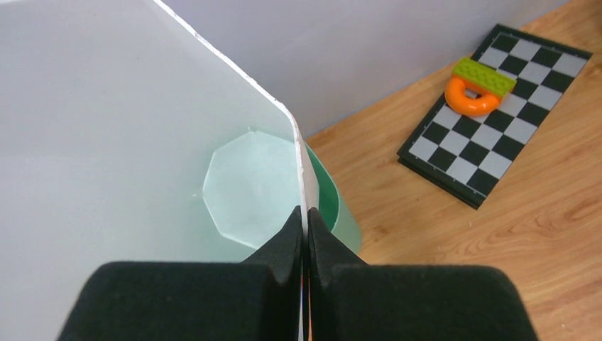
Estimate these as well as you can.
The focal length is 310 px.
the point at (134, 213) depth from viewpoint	23.8 centimetres
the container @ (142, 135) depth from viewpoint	22.4 centimetres
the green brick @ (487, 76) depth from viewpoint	50.7 centimetres
